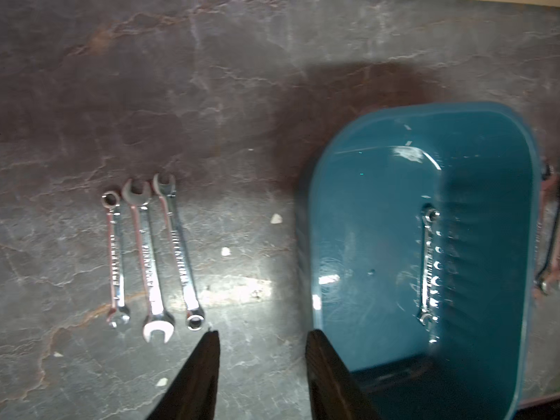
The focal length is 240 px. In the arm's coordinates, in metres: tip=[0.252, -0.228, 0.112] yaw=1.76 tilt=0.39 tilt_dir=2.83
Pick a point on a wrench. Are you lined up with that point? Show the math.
Wrench: at (429, 265)
Going straight down, the gripper lands at: (239, 256)
Gap right in the picture ≈ 0.182 m
Gap up in the picture ≈ -0.018 m
Picture right, in the arm's axes = (cos(yaw), sin(yaw)) = (cos(1.76), sin(1.76)) = (-0.188, 0.982)
Picture up, in the arm's axes = (-sin(yaw), cos(yaw)) = (-0.982, -0.188)
Move = gap right × picture right + gap up × picture up = 0.182 × (-0.188, 0.982) + (-0.018) × (-0.982, -0.188) = (-0.017, 0.182) m
Target = tip + move = (0.252, -0.228) + (-0.017, 0.182) = (0.235, -0.046) m
Distance to move = √((-0.017)² + 0.182²) = 0.183 m
Lined up (within 0.02 m)? 0.183 ≥ 0.02, so no
